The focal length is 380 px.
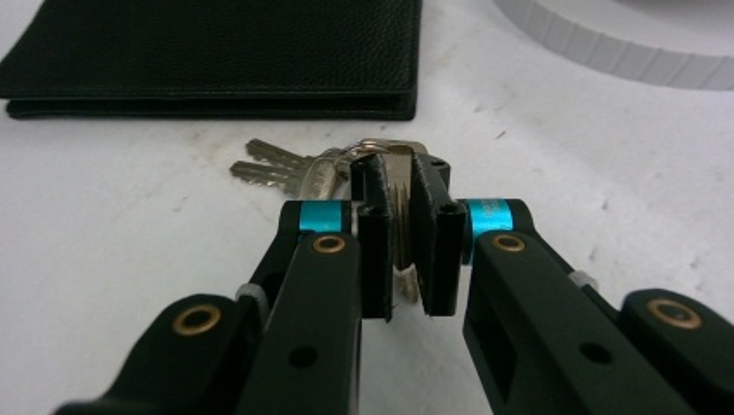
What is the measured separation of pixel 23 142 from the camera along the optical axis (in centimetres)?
16.7

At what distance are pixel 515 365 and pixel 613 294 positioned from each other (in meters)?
0.065

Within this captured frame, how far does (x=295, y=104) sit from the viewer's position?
15.0 centimetres

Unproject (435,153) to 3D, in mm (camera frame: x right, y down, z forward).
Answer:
(25, -20, 140)

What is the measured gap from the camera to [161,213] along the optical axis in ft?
0.460

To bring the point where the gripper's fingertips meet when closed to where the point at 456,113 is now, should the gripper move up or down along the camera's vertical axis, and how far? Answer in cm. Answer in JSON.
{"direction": "up", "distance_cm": 4.3}

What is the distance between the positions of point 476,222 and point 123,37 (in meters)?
0.173

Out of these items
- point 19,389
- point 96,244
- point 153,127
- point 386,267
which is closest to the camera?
point 386,267

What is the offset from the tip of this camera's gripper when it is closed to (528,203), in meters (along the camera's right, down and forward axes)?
(0.046, -0.008, 0.014)

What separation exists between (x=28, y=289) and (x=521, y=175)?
17.7 centimetres

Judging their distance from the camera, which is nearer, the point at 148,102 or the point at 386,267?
the point at 386,267

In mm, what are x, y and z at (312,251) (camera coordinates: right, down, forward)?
(-10, 9, 72)

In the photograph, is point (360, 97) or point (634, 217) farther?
point (360, 97)

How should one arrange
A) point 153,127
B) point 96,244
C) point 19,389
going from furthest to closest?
point 153,127 > point 96,244 > point 19,389

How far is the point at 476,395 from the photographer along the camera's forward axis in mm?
101

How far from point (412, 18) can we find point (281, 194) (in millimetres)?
88

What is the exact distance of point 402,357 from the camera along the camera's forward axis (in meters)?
0.107

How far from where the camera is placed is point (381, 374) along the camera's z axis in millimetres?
106

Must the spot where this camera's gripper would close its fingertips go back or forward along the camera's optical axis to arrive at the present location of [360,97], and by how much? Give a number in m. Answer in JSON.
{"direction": "forward", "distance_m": 0.034}

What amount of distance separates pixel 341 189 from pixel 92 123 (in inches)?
4.92

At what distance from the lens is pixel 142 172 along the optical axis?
0.495ft

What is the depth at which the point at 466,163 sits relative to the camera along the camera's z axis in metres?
0.136

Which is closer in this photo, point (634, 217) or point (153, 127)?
point (634, 217)

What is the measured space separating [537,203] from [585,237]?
0.059ft

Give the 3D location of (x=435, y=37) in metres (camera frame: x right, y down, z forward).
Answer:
(0.031, -0.077, 0.170)

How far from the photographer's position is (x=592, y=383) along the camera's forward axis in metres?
0.045

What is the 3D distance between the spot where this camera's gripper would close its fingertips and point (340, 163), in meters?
0.033
